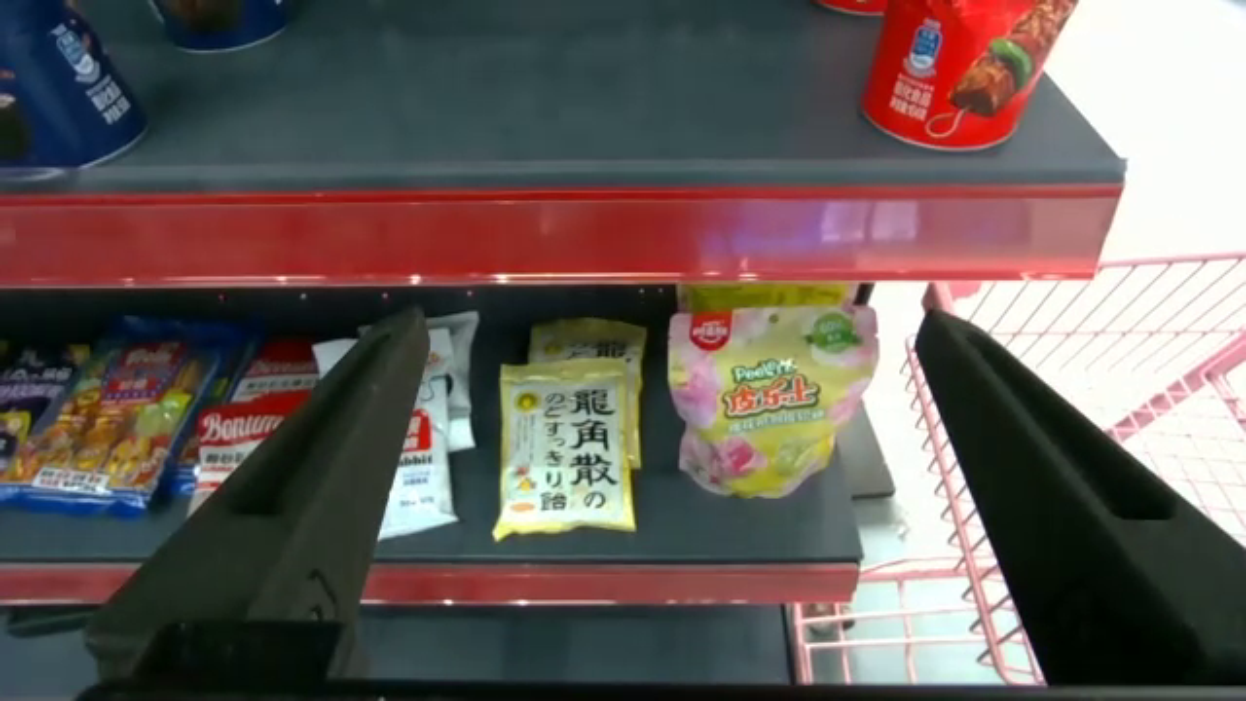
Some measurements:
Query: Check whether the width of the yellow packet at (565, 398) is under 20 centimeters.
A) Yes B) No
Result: A) Yes
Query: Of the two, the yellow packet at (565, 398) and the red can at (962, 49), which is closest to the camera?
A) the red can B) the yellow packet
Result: A) the red can
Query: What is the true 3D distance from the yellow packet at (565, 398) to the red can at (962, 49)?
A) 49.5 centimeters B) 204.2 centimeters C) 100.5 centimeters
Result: A) 49.5 centimeters
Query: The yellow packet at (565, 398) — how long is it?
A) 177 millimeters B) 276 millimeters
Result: A) 177 millimeters
